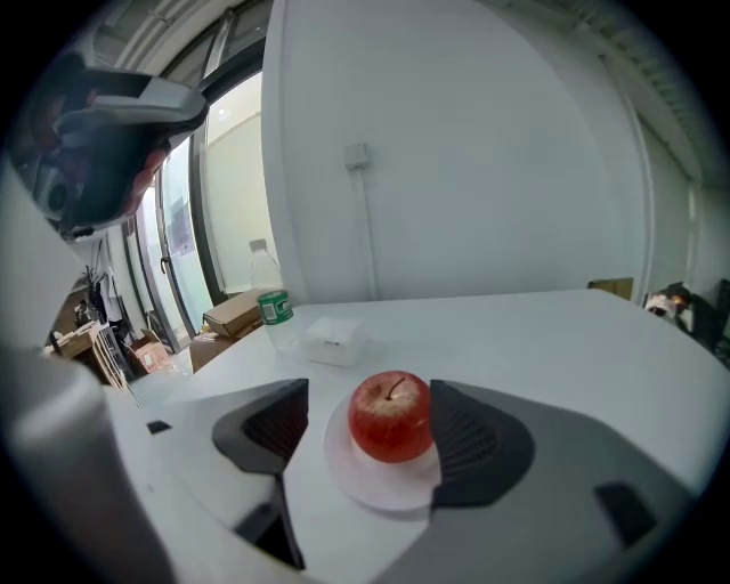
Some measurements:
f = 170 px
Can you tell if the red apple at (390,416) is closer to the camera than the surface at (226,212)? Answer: Yes.
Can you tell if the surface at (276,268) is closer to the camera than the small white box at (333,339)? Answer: No.
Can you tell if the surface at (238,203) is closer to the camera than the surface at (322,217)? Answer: No.
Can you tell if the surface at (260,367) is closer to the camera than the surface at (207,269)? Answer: Yes.
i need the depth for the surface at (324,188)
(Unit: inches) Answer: It's about 22.0 inches away.
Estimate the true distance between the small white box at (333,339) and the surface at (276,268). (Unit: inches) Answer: About 7.4 inches.
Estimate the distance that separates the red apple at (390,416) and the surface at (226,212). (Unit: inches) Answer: That's roughly 56.0 inches.
